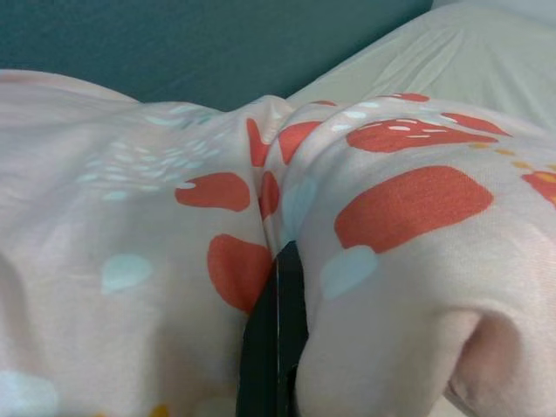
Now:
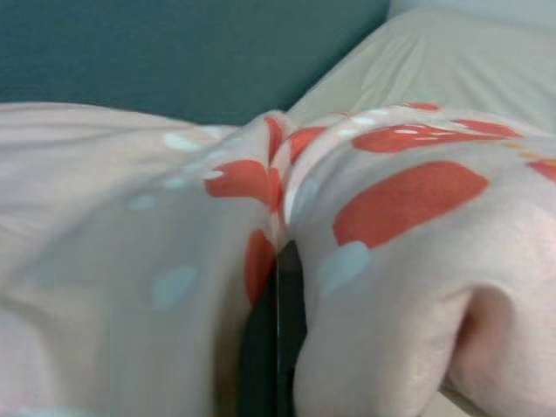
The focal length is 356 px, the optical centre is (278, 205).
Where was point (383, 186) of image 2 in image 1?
moved
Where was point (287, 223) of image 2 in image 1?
moved
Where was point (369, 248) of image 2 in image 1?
moved
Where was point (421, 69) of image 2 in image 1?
[450, 67]
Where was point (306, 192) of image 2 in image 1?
moved
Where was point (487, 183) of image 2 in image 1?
moved
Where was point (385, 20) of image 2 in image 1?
[419, 9]
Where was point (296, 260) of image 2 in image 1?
on the gripper
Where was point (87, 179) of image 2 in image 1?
out of view
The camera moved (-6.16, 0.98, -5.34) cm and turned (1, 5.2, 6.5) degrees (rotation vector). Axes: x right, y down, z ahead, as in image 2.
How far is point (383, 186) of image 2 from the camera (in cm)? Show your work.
Match in image 1: it moved, so can't triangulate
Estimated depth: about 7.3 cm
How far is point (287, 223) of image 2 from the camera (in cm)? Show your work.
Match in image 1: it moved, so can't triangulate
Estimated depth: about 9.9 cm
